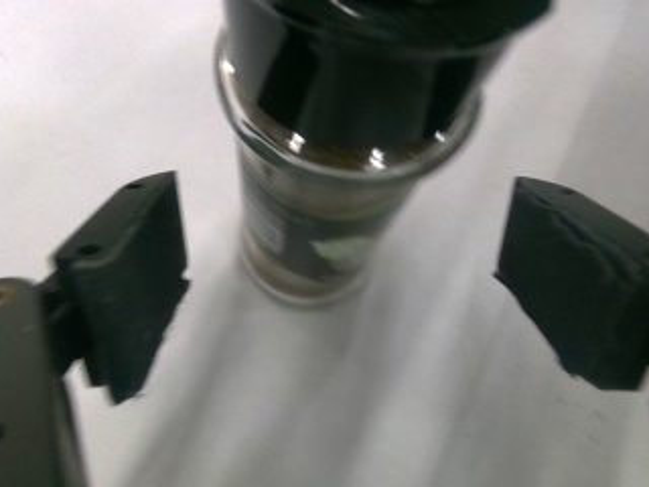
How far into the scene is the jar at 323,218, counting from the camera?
7.7 centimeters

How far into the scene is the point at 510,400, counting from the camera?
12.9 centimeters

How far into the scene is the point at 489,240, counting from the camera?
14.9 centimeters

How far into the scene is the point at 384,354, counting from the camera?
13.0 centimeters

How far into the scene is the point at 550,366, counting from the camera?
13.5 centimeters

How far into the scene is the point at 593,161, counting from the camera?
16.7 centimeters

